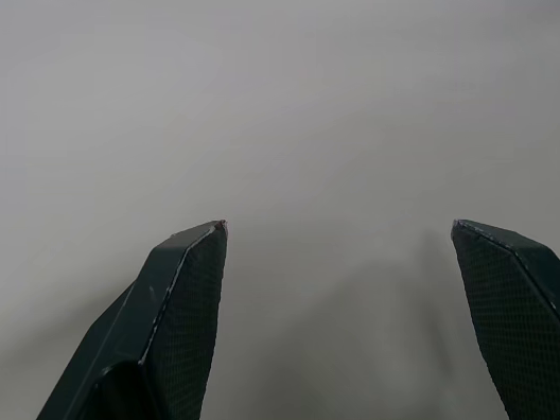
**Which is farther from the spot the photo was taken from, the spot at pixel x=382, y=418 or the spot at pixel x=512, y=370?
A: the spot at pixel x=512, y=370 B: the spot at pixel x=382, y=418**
B

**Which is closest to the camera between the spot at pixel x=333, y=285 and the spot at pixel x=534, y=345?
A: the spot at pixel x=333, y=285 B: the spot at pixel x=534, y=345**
B

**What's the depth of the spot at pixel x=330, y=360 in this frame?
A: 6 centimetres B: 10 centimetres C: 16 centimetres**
B

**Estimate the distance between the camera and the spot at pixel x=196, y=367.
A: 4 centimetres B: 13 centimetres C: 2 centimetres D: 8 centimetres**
D

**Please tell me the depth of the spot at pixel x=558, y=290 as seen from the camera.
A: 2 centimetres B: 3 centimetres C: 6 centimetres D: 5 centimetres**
C

